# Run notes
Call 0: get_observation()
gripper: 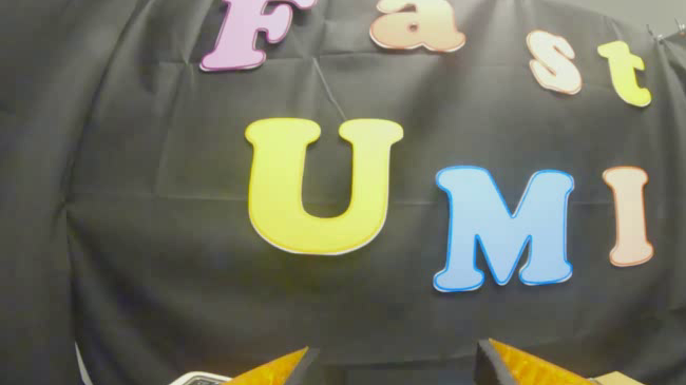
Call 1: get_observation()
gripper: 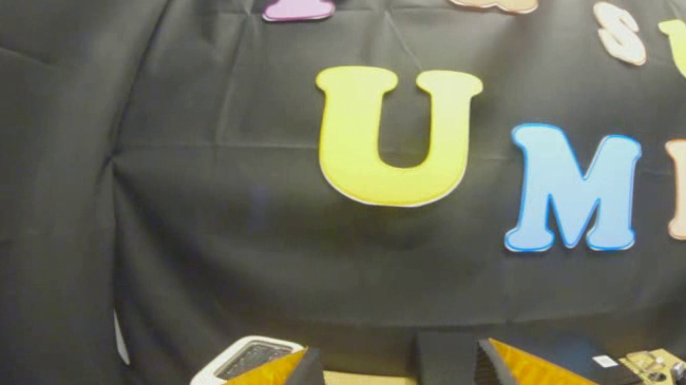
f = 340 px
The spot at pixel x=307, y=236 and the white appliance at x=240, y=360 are 32.3 cm apart.
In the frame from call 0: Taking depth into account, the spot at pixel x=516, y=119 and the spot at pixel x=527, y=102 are 7.1 cm apart.
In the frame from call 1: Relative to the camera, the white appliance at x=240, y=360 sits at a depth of 46.7 cm.
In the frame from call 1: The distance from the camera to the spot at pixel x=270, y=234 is 71.1 cm.
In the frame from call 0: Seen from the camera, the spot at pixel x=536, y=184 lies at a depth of 72.4 cm.
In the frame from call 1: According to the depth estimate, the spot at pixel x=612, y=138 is 61.8 cm from the camera.
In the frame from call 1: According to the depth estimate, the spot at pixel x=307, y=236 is 70.2 cm from the camera.
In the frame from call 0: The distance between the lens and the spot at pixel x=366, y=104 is 77.7 cm.
